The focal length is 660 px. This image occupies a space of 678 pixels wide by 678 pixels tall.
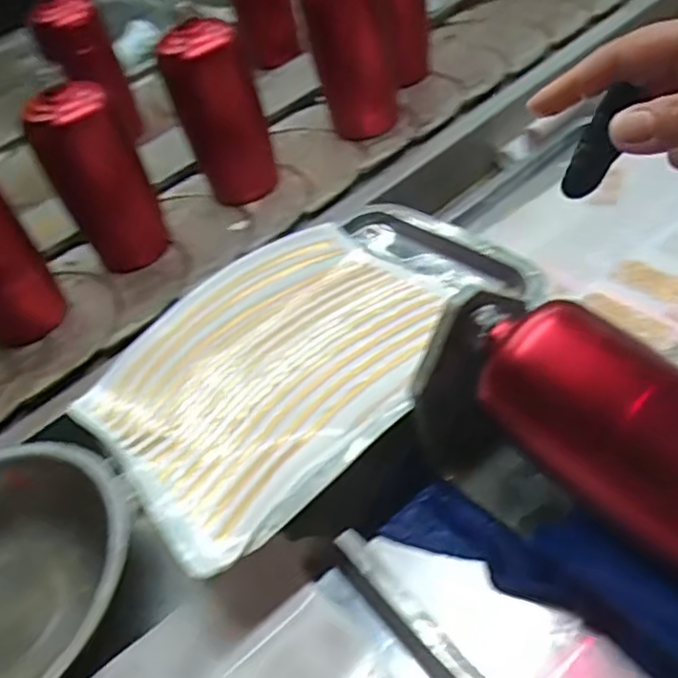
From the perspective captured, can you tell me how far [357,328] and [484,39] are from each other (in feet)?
1.68

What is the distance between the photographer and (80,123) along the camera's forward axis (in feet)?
1.83

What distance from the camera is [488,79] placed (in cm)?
78.8

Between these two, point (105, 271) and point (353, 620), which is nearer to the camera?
point (353, 620)

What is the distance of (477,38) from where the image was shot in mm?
823

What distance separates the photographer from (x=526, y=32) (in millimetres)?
838

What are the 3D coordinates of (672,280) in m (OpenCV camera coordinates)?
(0.258, -0.045, 0.514)

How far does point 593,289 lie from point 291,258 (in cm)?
24.4

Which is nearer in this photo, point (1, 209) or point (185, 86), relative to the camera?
point (1, 209)

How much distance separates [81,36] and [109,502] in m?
0.58

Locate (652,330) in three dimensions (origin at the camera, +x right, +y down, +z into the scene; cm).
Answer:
(22.8, -0.6, 48.3)

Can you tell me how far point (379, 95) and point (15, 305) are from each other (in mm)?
439

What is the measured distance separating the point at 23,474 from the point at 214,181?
0.37 m

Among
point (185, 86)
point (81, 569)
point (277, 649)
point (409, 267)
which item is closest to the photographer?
point (277, 649)

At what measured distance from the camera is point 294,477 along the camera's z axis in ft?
1.29

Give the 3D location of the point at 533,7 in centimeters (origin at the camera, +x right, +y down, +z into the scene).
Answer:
(25.0, -42.7, 85.3)

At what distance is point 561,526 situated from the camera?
37.3cm

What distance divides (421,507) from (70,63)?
68.9 cm

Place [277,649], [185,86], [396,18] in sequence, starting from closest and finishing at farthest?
[277,649] → [185,86] → [396,18]

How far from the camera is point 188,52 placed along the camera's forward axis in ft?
1.96

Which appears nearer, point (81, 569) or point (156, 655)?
point (156, 655)

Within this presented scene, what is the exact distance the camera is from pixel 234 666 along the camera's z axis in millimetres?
379

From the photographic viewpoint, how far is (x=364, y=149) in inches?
27.79
